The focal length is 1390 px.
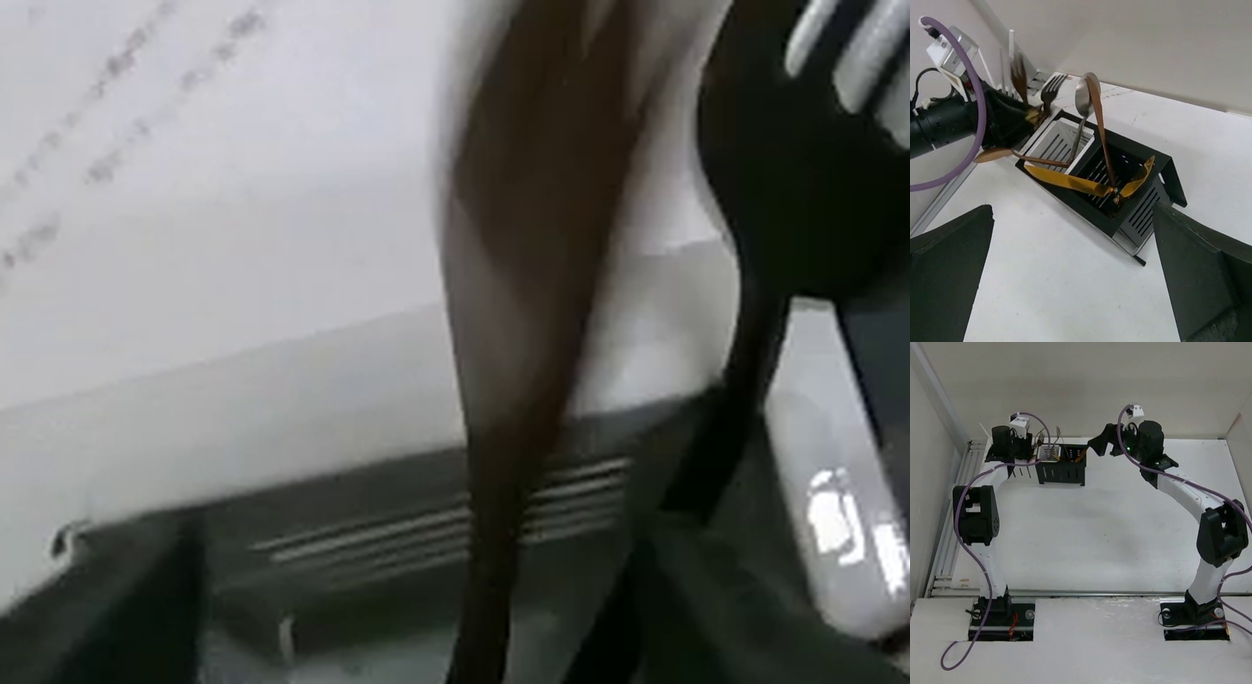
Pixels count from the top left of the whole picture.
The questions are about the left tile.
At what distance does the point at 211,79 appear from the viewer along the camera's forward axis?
30.6cm

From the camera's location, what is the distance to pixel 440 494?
0.146m

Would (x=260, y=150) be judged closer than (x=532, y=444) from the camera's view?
No

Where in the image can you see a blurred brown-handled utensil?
(526,228)

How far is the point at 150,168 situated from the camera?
0.987 feet

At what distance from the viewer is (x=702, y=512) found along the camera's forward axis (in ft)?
0.479

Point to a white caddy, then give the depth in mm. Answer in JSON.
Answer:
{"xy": [383, 544], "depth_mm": 152}

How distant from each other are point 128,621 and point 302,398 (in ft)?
0.131

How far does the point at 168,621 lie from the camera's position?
12.1 centimetres

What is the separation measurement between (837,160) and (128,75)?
0.217m

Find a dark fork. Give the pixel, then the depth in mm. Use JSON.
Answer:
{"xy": [840, 154], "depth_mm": 123}

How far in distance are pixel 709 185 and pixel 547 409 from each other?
28 millimetres

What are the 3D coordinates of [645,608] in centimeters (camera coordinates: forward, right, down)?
(12.1, 1.7, 2.3)

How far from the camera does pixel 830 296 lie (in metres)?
0.130

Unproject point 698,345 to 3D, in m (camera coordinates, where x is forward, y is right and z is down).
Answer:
(0.141, 0.025, 0.000)

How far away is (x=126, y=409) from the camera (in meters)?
0.147

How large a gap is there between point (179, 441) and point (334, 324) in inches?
5.60

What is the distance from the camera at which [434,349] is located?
14.5 cm
